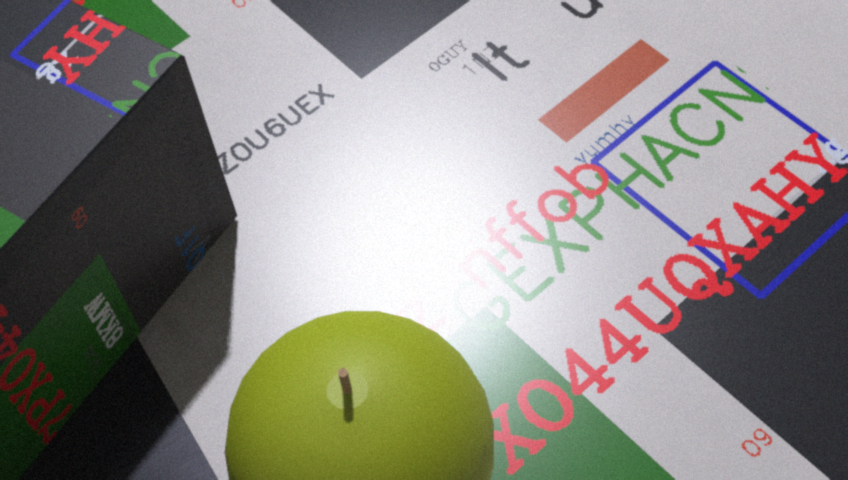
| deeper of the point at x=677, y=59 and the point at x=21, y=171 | The point at x=677, y=59 |
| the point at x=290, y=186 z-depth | 44.3 cm |
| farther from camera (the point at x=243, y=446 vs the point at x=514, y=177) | The point at x=514, y=177 |
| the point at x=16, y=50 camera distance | 36.8 cm |
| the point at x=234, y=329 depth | 41.3 cm |
